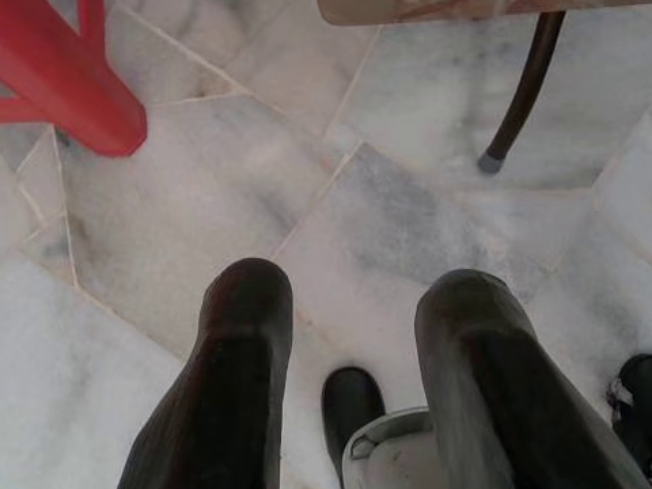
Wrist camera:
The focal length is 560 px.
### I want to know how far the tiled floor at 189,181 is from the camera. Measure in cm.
The depth is 66.7 cm.

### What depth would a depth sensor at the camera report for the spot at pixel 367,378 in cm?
Close to 62.0 cm.

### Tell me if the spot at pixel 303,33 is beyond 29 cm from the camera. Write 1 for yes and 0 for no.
1

